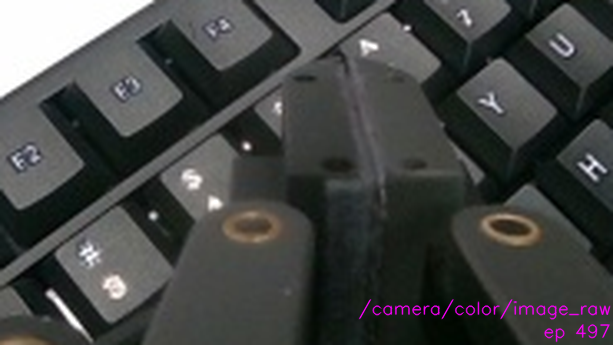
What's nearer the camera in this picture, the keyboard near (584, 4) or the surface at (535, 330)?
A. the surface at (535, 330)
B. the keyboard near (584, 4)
A.
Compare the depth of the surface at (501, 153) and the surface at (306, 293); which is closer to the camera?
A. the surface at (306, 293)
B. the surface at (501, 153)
A.
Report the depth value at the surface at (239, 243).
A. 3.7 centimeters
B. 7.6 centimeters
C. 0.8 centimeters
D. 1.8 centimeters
B.
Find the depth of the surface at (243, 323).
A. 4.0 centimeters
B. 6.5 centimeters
B.
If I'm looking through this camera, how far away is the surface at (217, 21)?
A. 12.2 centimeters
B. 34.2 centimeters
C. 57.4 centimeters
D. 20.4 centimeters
A.
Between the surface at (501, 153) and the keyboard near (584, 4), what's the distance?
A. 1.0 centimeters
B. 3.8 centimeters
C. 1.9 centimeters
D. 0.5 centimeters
B.
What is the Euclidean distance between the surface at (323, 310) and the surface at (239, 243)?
1.7 centimeters
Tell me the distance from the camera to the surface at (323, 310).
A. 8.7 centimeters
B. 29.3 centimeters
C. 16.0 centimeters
A.
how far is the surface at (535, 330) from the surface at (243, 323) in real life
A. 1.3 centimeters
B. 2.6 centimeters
B.
